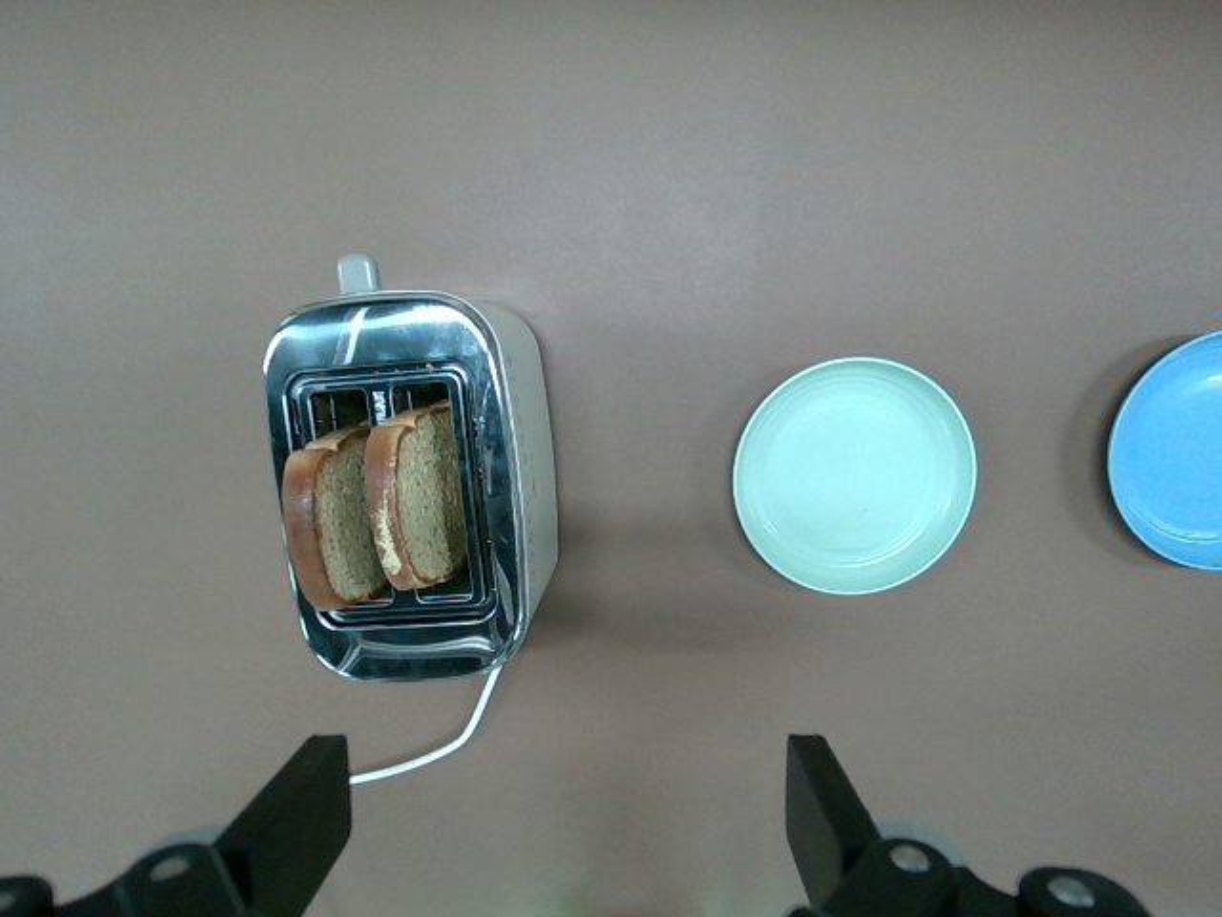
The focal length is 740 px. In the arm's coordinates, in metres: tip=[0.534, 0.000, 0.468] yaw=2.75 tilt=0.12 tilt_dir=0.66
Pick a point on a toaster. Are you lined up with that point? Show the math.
Toaster: pixel (524, 459)
Where the gripper would land: (637, 435)
Gap right in the picture ≈ -0.071 m
Gap up in the picture ≈ 0.005 m (as if seen from straight overhead; perspective puts the point's pixel below the landing spot)
Picture right, in the arm's axes = (cos(yaw), sin(yaw)) = (cos(2.75), sin(2.75)) = (-0.924, 0.382)
Picture up, in the arm's axes = (-sin(yaw), cos(yaw)) = (-0.382, -0.924)
Move = gap right * picture right + gap up * picture up = -0.071 * (-0.924, 0.382) + 0.005 * (-0.382, -0.924) = (0.064, -0.032) m
Goal = tip + move = (0.534, 0.000) + (0.064, -0.032) = (0.598, -0.032) m
Distance to move = sqrt(0.064^2 + (-0.032)^2) = 0.072 m
Lined up (within 0.02 m)? 0.072 >= 0.02, so no
